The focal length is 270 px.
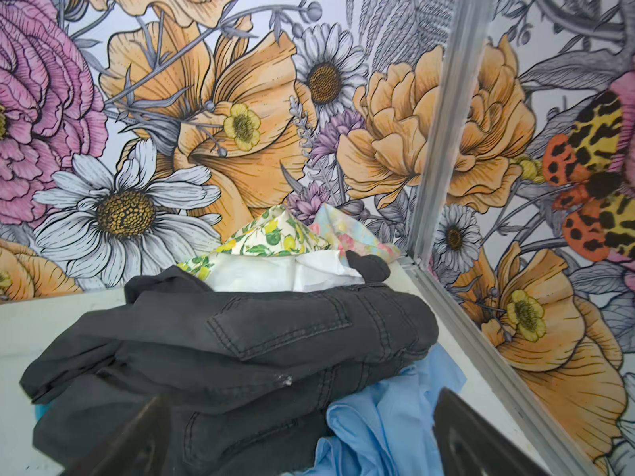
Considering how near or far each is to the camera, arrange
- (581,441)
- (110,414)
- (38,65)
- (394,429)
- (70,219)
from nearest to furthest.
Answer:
(394,429), (110,414), (581,441), (38,65), (70,219)

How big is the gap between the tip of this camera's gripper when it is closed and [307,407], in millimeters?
163

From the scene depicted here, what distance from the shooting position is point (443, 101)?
0.466 metres

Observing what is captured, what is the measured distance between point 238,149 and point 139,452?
16.94 inches

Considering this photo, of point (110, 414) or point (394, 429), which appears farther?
point (110, 414)

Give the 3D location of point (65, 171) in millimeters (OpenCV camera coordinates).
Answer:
(-403, -99, 406)

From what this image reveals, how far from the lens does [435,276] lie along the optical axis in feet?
1.900

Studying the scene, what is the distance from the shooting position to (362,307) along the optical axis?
10.80 inches

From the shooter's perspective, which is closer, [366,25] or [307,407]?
[307,407]

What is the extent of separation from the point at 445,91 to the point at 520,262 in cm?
27.5

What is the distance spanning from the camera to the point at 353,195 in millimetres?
531

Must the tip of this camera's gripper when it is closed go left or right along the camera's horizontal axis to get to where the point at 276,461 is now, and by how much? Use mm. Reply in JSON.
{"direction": "left", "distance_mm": 31}

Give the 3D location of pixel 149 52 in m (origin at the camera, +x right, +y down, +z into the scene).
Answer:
(-0.233, -0.238, 0.365)

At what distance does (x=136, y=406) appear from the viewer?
24.4cm

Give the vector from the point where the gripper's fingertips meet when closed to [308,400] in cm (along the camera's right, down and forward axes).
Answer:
(-0.2, 8.0, 13.9)

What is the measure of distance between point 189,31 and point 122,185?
24.4 cm

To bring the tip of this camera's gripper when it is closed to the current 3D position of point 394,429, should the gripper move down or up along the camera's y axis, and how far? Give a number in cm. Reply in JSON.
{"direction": "down", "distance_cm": 9.7}

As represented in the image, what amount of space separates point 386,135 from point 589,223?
294mm

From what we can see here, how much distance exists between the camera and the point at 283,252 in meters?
0.361

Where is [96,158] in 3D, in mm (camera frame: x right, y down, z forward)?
(-351, -118, 407)

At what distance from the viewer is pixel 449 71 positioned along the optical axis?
0.446 m

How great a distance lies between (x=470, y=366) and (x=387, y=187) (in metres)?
0.316

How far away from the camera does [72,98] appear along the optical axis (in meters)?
0.368

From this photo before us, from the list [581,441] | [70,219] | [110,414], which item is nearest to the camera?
[110,414]

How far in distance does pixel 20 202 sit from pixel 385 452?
2.042ft

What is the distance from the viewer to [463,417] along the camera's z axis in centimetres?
7.6

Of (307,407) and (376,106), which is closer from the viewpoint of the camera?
(307,407)
